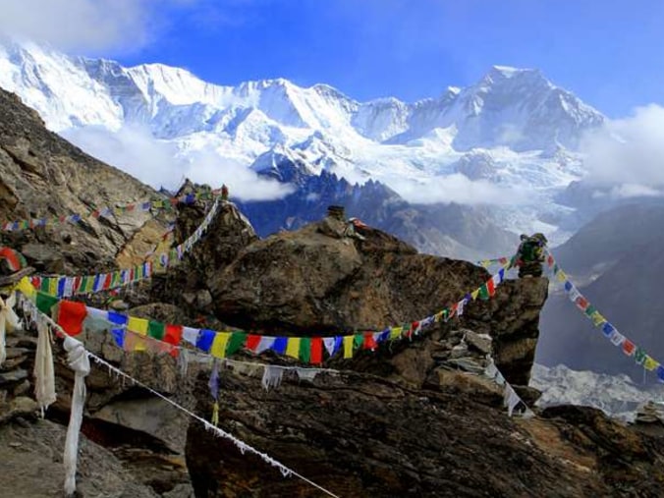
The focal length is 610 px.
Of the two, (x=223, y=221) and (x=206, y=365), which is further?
(x=223, y=221)

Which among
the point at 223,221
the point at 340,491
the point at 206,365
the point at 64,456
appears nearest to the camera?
the point at 64,456

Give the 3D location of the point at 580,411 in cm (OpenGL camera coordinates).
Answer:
(584, -382, -1458)

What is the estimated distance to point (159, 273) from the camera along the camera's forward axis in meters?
24.9

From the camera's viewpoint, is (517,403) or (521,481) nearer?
(521,481)

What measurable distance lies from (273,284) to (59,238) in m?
14.3

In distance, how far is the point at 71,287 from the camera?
1861 centimetres

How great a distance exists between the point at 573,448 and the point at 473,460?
2560 mm

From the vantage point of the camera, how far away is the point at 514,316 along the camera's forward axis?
71.3 feet

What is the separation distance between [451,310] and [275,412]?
29.3 ft

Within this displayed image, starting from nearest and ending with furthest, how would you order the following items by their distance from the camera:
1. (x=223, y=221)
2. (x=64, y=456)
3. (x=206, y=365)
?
(x=64, y=456) < (x=206, y=365) < (x=223, y=221)

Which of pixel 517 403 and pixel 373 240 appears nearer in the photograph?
pixel 517 403

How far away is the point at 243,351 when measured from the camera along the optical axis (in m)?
17.1

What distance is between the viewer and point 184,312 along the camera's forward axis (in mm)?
20713

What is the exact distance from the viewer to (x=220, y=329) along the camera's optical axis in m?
19.4

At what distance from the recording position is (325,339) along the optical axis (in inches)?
602

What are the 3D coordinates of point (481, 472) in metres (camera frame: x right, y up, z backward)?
(2.94, -4.40, -12.09)

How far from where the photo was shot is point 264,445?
12.3 m

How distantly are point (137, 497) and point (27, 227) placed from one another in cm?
1991

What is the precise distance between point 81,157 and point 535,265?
48294mm

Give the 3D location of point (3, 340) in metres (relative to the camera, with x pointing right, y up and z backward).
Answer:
(-5.38, -1.50, -9.87)

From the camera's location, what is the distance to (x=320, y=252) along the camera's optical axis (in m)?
20.6

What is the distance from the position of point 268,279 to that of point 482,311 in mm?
7539
